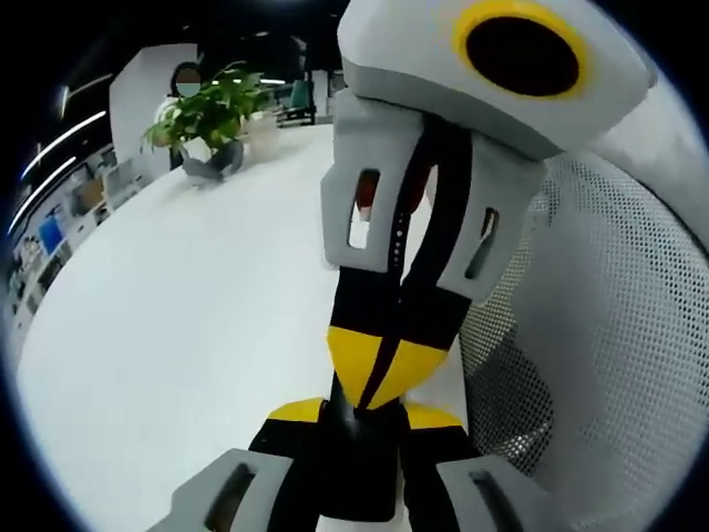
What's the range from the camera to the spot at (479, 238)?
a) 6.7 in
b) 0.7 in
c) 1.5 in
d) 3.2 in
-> d
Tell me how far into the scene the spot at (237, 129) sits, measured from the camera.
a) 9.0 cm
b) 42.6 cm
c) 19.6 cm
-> b
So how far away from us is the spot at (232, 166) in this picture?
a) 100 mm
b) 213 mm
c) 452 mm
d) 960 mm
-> c
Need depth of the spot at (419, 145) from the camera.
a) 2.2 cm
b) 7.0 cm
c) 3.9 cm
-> b
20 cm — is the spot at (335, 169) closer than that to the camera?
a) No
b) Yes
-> b
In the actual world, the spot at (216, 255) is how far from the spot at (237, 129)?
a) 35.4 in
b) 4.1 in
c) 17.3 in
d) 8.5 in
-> c
